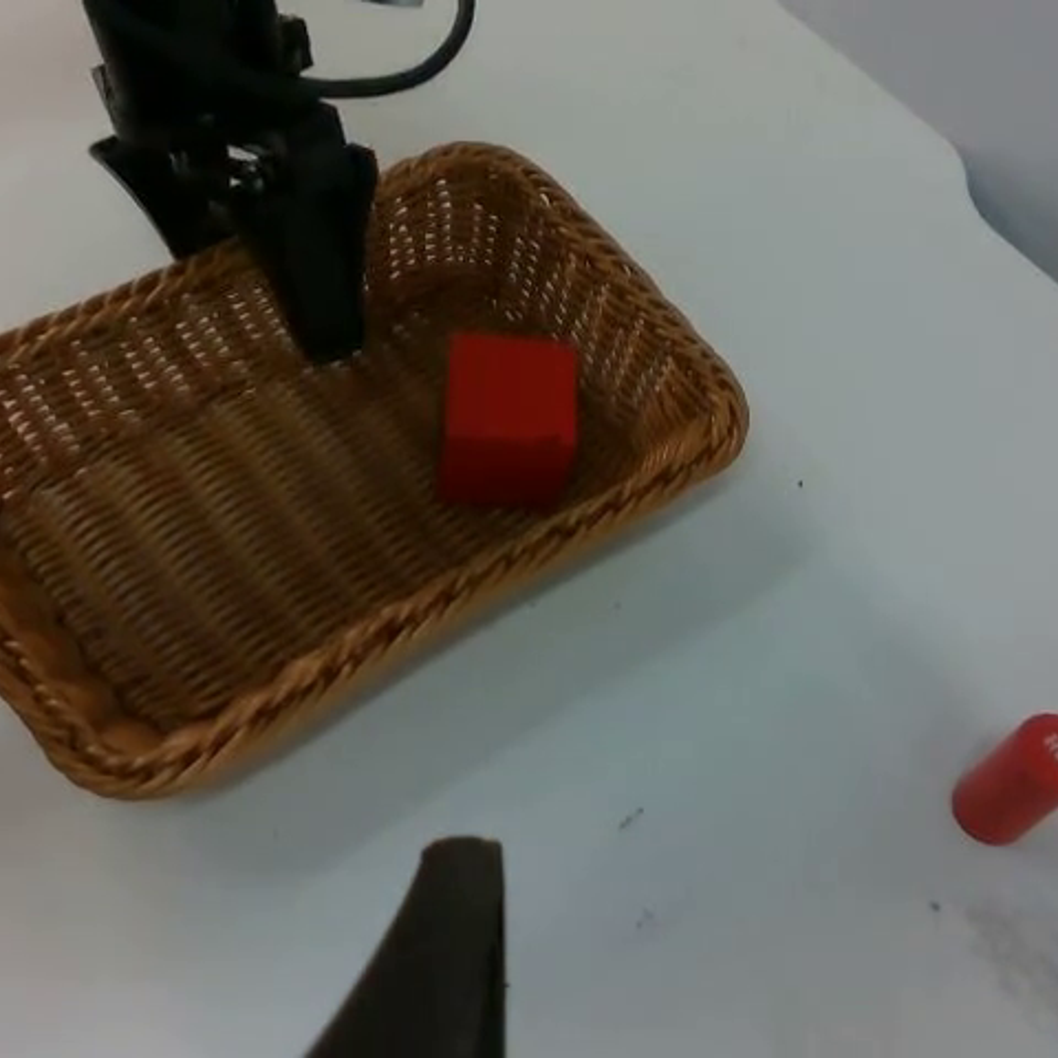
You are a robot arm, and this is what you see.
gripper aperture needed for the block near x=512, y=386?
5 centimeters
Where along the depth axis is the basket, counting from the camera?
53 centimeters
